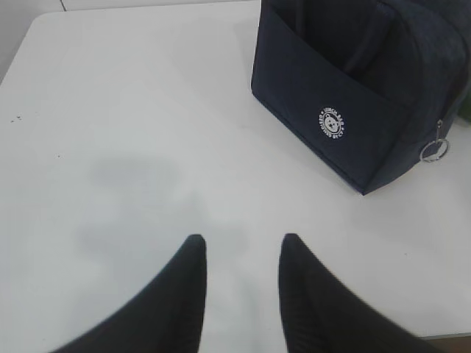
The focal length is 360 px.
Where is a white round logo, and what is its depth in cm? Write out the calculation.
Pixel: (331, 120)
Endpoints: (325, 108), (338, 137)
Apparent size = √((338 - 325)² + (137 - 108)²) = 32 px
Physical size ≈ 2.6 cm
Depth = focal length × physical size / apparent size = 360 × 2.6 / 32 = 29.2 cm
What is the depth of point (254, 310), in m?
0.26
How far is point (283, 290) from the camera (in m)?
0.11
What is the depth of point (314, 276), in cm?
8.8
